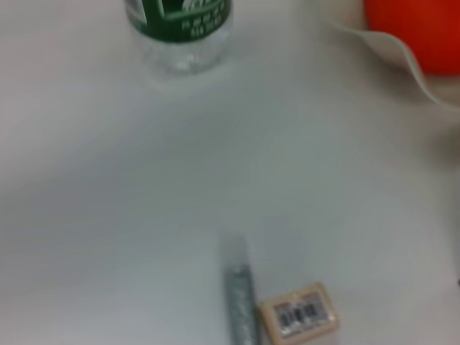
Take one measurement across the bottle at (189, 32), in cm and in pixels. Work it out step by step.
Physical size: about 5.2 cm
Endpoints: (135, 32), (229, 32)
Size in pixels = 229 - 135 = 94 px
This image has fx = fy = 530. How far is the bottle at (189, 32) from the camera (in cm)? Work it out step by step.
Distance from the camera = focal length * physical size / size in pixels = 530 * 5.2 / 94 = 29.3 cm
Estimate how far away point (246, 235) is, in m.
0.275
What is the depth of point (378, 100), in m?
0.308
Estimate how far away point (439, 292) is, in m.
0.265
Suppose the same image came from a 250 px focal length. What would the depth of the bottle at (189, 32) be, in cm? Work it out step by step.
Distance from the camera = focal length * physical size / size in pixels = 250 * 5.2 / 94 = 13.8 cm
